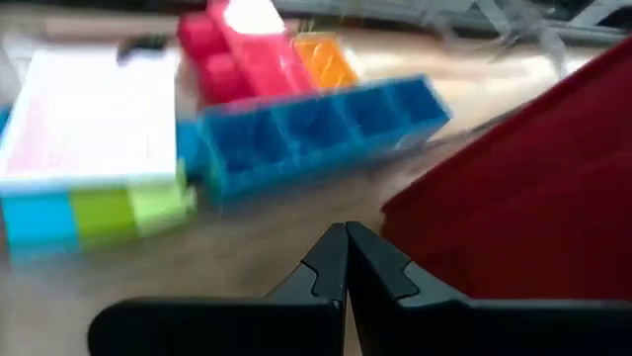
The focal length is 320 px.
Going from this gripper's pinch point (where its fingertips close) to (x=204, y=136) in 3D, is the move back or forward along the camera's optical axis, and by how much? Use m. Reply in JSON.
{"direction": "forward", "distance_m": 0.034}

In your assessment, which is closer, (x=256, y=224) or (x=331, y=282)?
(x=331, y=282)

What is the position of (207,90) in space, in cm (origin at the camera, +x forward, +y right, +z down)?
(19.0, -6.6, -5.4)

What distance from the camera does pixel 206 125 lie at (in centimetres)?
14.4

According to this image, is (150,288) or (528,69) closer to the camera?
(150,288)

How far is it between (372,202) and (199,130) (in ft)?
0.41

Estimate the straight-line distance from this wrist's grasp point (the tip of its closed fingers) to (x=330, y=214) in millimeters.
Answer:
96

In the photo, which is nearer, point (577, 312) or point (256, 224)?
point (577, 312)

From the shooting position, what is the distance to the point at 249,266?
0.570ft

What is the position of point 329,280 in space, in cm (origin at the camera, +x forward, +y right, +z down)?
(6.5, 0.2, 2.0)

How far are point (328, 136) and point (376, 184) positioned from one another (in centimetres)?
7.2

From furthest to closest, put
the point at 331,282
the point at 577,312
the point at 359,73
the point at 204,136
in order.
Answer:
the point at 359,73, the point at 204,136, the point at 331,282, the point at 577,312

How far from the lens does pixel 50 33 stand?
0.18 meters

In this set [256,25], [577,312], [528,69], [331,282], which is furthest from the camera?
[528,69]

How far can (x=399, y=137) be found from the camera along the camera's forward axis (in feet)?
0.59

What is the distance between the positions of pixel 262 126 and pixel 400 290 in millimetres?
117

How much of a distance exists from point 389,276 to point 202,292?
124 mm

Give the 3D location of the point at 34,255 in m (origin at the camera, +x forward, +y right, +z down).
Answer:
(0.141, -0.127, 0.034)

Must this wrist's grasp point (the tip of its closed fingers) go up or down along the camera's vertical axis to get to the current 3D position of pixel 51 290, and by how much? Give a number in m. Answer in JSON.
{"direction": "down", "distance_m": 0.029}

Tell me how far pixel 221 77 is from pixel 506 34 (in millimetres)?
375

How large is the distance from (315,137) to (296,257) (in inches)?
2.74

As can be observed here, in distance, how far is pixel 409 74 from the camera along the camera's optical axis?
0.966ft

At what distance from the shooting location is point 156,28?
21.1 cm

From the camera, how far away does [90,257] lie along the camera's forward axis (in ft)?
0.49

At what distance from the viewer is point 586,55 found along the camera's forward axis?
45.7cm

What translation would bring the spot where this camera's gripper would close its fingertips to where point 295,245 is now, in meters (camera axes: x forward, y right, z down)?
(0.079, -0.023, 0.019)

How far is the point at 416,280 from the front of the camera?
0.213 ft
